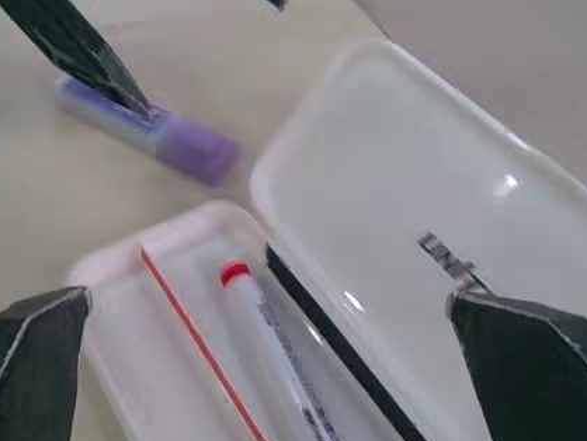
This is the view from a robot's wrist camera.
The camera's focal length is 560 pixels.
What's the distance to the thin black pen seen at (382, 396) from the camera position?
roughly 21.7 centimeters
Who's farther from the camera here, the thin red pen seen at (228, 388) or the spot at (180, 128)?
the spot at (180, 128)
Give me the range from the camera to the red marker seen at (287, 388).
roughly 21.3 centimeters
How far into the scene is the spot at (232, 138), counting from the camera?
roughly 30.1 centimeters
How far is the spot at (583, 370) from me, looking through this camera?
roughly 7.2 centimeters
